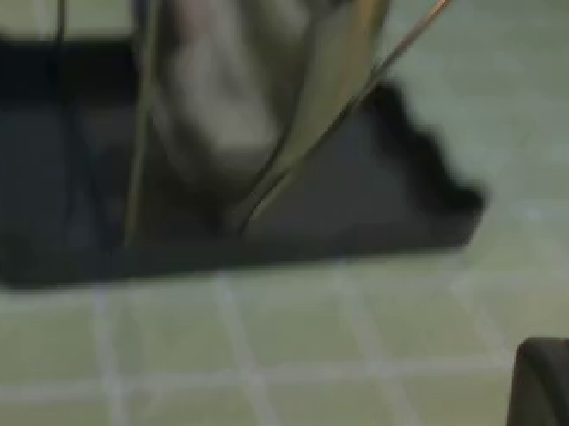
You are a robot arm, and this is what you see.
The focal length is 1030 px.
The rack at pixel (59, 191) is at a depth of forty-three centimetres.
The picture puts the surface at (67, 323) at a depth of thirty-seven centimetres.
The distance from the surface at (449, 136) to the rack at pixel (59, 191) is twenty centimetres.
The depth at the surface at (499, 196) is forty-nine centimetres.
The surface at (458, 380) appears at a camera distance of thirty-nine centimetres.
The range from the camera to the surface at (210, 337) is thirty-eight centimetres.
